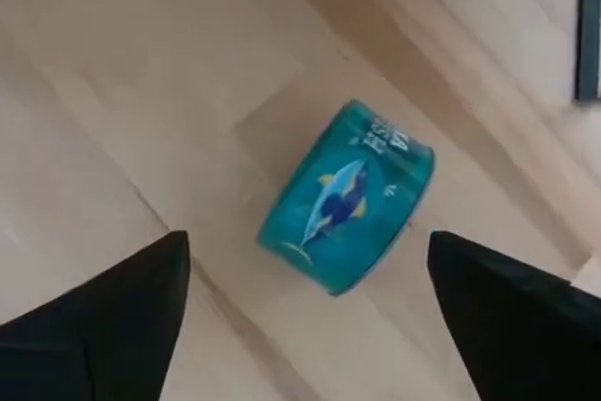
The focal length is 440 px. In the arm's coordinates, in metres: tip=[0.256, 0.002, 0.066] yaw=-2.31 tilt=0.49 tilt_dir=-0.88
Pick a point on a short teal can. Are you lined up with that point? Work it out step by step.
Short teal can: pixel (348, 198)
Going straight down, the gripper lands at: (303, 242)
Offset right in the picture: about 0.013 m
Offset up in the picture: about 0.014 m
Picture right, in the arm's axes = (cos(yaw), sin(yaw)) = (cos(-2.31), sin(-2.31)) = (-0.674, -0.739)
Picture up, in the arm's axes = (-sin(yaw), cos(yaw)) = (0.739, -0.674)
Move = offset right * picture right + offset up * picture up = 0.013 * (-0.674, -0.739) + 0.014 * (0.739, -0.674) = (0.002, -0.019) m
New position = tip + move = (0.256, 0.002) + (0.002, -0.019) = (0.258, -0.017) m
Length of the move = sqrt(0.002^2 + (-0.019)^2) = 0.019 m
Lined up (within 0.02 m)? 0.019 < 0.02, so yes
